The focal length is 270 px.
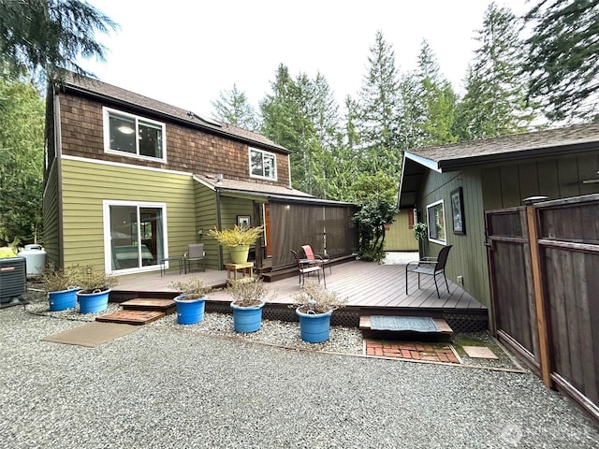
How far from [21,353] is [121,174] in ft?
15.7

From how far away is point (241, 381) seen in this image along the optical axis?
2.55m

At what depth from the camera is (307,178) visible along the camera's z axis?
61.4ft

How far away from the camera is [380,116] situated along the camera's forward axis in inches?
720

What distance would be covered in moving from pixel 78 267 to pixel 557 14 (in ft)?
43.6

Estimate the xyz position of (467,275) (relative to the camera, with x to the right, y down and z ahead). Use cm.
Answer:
(276, 84, 448)

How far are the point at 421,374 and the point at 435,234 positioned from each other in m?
5.22

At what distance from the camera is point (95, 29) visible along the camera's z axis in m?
3.99

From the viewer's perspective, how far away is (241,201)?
350 inches

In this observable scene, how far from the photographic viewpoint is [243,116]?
20.4 m

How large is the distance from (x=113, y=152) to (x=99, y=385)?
6217mm

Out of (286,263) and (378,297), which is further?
(286,263)

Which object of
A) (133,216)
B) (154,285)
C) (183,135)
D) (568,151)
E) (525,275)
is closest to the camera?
(525,275)

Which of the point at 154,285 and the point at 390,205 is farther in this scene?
the point at 390,205

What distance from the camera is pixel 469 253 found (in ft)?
14.2

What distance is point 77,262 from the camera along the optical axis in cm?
618

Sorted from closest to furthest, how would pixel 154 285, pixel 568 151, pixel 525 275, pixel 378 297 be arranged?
pixel 525 275 → pixel 568 151 → pixel 378 297 → pixel 154 285

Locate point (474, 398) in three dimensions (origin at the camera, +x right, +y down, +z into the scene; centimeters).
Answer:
(140, 138, 217)

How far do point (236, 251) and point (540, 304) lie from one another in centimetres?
491

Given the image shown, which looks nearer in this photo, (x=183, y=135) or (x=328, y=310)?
(x=328, y=310)

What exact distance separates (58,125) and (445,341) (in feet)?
27.8

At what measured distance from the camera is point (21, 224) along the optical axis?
13.1 meters

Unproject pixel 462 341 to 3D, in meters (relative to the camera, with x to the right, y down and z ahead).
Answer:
(1.97, 1.41, 3.28)
